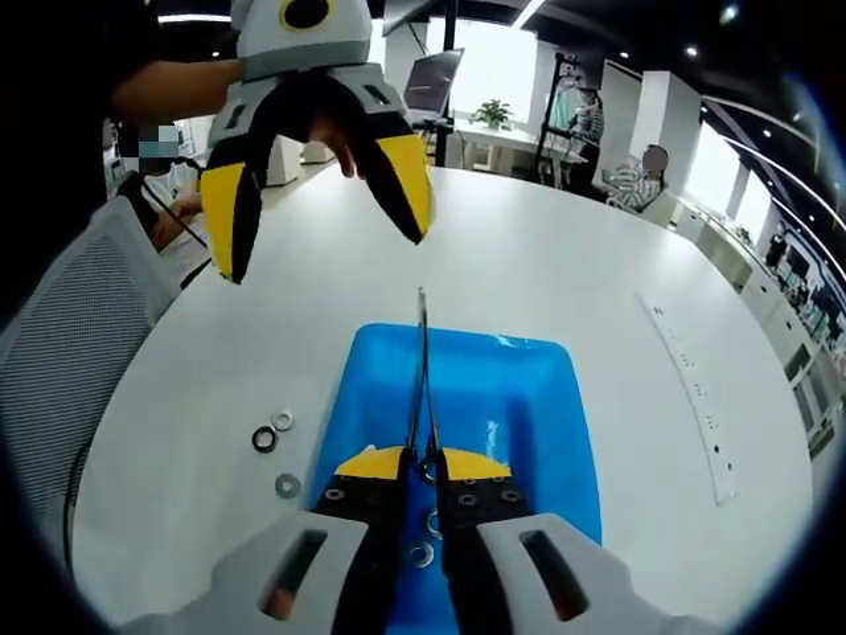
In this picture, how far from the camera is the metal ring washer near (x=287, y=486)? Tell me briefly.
About 12.9 centimeters from the camera.
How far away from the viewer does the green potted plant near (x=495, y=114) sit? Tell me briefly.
Looks like 224.6 centimeters.
